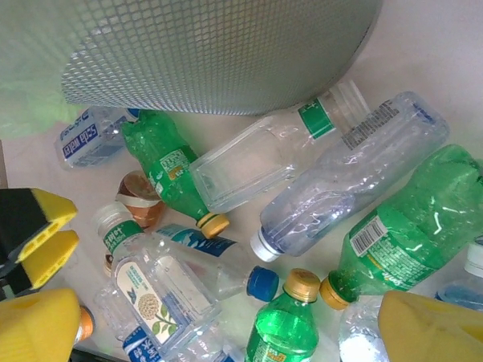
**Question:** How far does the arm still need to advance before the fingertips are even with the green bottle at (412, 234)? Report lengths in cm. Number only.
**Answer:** 11.0

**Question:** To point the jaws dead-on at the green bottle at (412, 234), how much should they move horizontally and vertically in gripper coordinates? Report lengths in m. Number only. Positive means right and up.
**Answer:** [+0.126, -0.049]

